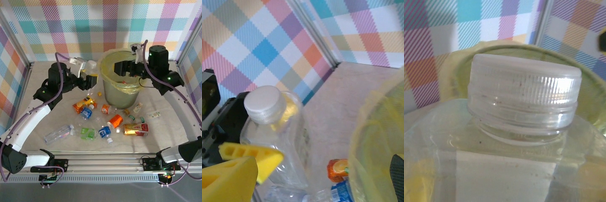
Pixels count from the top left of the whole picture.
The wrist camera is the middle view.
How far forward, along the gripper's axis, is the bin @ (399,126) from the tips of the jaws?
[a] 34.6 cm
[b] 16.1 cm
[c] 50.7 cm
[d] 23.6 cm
b
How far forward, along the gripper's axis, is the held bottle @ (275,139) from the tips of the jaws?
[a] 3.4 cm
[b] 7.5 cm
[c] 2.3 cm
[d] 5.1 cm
b
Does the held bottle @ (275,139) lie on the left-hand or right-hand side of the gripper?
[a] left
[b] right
a
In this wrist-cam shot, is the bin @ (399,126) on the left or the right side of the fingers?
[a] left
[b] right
b
